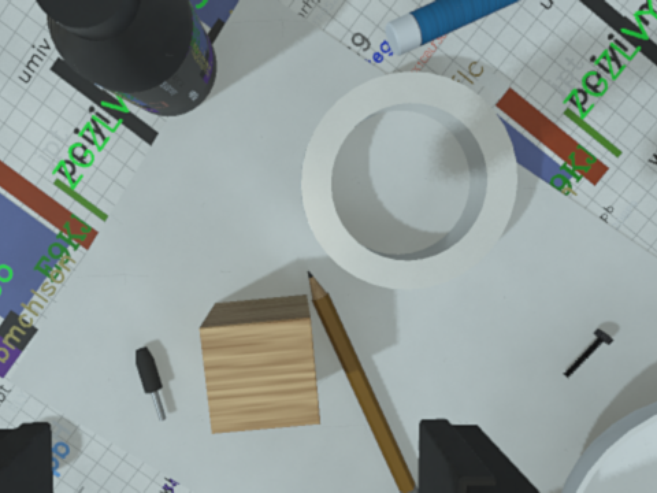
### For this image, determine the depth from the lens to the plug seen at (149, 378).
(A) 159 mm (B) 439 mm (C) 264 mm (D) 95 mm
C

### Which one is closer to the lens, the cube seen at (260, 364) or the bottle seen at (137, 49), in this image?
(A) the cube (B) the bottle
B

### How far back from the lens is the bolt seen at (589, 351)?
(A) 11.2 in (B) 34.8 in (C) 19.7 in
A

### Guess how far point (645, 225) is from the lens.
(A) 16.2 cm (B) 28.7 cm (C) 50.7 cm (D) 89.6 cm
B

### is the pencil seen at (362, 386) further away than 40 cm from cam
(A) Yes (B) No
B

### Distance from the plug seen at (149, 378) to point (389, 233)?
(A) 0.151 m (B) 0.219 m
A

